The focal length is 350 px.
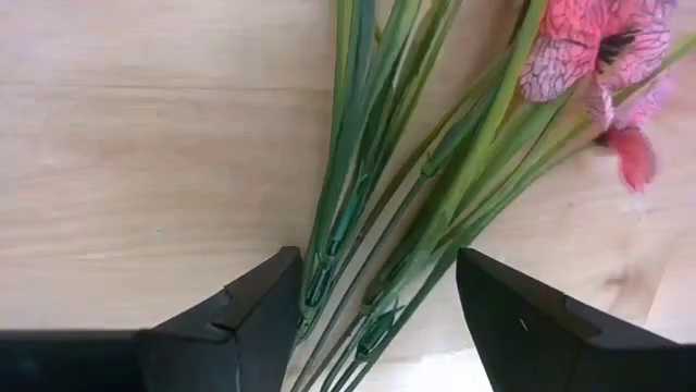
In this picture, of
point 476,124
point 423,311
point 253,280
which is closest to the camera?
point 253,280

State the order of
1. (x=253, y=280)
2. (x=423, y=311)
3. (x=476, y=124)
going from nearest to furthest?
(x=253, y=280) < (x=476, y=124) < (x=423, y=311)

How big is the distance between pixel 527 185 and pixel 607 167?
1.25 inches

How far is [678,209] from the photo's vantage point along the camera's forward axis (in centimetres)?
13.6

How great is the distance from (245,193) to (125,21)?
0.154 feet

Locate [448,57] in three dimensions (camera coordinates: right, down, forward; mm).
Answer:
(28, -40, 98)

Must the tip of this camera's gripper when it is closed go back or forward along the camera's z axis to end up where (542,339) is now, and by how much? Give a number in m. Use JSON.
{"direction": "back", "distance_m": 0.043}

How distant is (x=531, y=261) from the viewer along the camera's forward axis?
5.02 inches

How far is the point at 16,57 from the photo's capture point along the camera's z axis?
0.074 m

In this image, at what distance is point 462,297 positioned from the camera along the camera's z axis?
9.9cm

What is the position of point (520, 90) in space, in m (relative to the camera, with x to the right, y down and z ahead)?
(0.050, -0.031, 0.102)

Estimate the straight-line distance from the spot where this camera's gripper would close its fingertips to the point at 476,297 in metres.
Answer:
0.030

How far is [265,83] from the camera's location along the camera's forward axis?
87 millimetres

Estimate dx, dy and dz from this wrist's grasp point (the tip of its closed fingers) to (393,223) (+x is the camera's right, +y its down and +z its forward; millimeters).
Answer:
(3, -10, 3)

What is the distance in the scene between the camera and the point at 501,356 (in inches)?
3.11

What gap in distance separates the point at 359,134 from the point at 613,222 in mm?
105

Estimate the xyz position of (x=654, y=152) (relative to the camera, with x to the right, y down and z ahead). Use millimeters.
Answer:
(107, -16, 121)

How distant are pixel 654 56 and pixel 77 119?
0.153 meters

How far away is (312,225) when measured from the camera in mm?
102

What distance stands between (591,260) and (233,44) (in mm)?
145

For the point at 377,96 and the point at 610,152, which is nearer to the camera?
the point at 377,96

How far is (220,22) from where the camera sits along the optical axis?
0.264ft

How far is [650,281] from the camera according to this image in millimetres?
147

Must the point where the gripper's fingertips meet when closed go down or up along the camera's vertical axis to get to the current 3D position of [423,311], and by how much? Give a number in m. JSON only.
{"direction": "down", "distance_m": 0.023}

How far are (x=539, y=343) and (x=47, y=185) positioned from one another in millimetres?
115

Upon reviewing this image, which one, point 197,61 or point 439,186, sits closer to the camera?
point 197,61

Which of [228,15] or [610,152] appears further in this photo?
[610,152]
